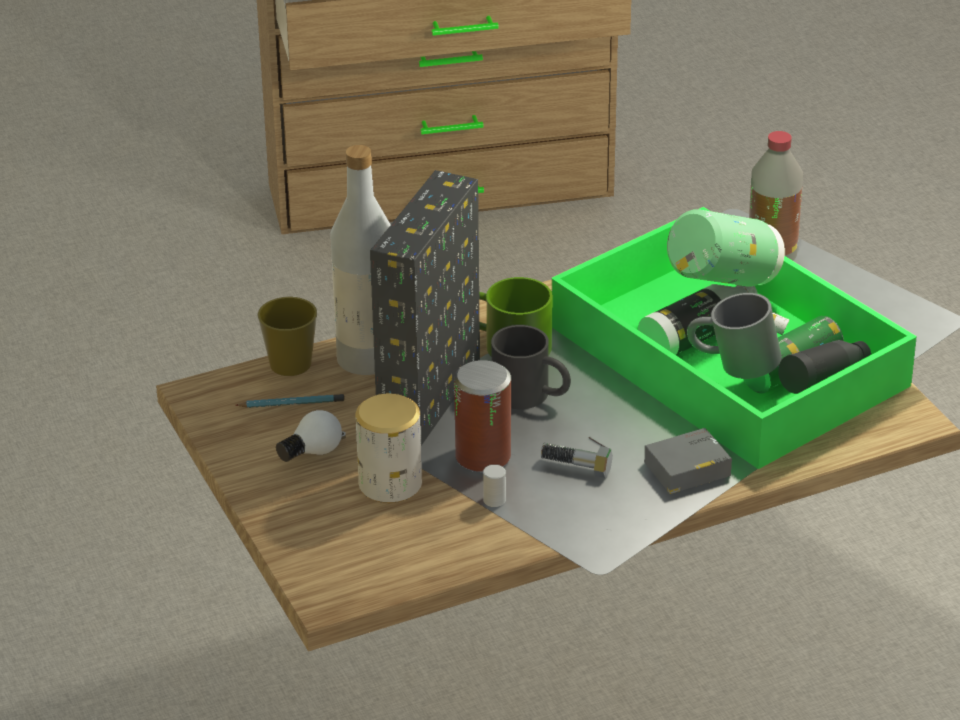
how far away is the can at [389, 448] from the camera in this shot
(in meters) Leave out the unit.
2.97
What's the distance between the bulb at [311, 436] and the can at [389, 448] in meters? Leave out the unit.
0.13
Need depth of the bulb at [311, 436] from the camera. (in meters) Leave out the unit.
3.06
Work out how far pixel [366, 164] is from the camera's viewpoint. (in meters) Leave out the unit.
3.08
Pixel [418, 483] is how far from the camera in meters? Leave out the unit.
3.03
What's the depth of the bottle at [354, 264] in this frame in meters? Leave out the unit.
3.13
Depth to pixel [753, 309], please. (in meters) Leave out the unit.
3.14
